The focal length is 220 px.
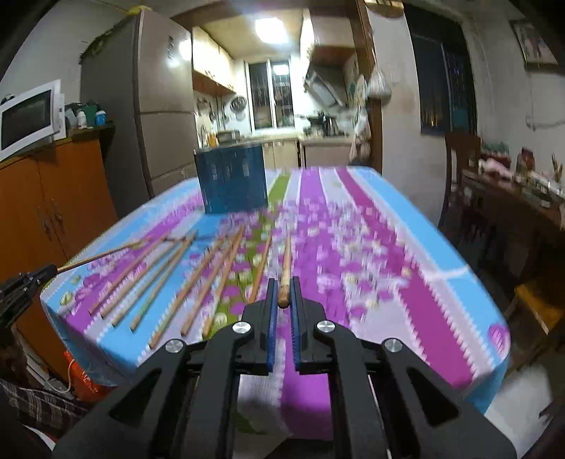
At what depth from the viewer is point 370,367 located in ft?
0.210

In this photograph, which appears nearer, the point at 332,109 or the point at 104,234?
the point at 104,234

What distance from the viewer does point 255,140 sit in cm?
301.3

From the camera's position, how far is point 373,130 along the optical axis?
4.513 feet

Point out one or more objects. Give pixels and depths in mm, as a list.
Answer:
- table [321, 247]: 305 mm

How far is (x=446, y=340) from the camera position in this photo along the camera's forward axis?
14.1 cm

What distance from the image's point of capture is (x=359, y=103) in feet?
4.657

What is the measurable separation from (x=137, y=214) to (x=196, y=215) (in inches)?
9.65

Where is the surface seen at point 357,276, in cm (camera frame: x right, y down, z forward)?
(8.7, 5.1, 24.3)

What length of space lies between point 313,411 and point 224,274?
19.4 cm

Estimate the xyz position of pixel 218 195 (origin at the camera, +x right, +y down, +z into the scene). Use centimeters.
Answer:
(-13.8, -8.0, 43.4)

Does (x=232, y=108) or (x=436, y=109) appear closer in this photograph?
(x=436, y=109)

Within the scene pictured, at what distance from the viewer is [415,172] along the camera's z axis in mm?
1450

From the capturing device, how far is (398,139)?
134.1cm

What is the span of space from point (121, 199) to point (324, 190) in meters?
1.109

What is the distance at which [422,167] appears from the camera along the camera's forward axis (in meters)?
1.430

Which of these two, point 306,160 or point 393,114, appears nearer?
point 393,114

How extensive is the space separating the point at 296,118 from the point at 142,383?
149.46 inches
